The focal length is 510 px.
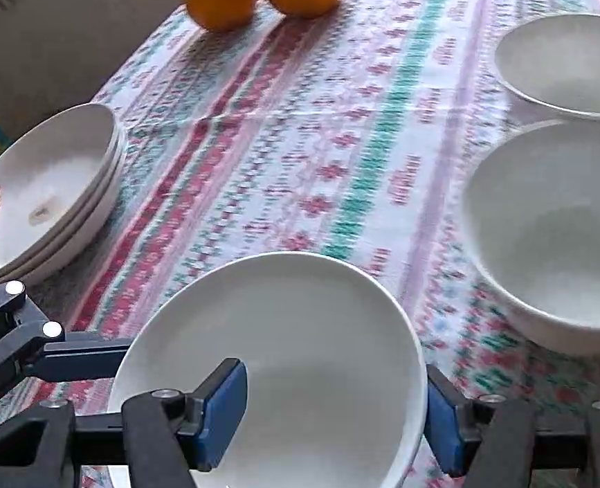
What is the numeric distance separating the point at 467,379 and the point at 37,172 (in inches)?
15.07

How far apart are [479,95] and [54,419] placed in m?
0.31

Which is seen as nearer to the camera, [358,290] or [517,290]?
[358,290]

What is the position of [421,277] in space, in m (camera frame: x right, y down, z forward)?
(0.058, 0.016, 0.243)

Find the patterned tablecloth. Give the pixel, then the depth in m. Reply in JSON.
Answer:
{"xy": [313, 112], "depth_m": 0.360}

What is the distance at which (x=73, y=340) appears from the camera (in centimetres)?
17.9

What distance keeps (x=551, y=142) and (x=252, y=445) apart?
0.583ft

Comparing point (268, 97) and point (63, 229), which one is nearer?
point (63, 229)

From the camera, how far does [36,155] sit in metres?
0.41

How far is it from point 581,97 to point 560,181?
0.10 m

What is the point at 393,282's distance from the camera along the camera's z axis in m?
0.25

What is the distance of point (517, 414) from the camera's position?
8.4cm

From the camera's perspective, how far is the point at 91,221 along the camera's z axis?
1.051ft

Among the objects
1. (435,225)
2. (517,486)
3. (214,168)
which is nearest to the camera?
(517,486)

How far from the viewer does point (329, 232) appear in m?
0.28

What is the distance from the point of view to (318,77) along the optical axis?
38.8cm

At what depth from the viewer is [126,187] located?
1.251 feet

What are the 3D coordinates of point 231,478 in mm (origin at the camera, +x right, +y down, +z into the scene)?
(-24, 78, 159)
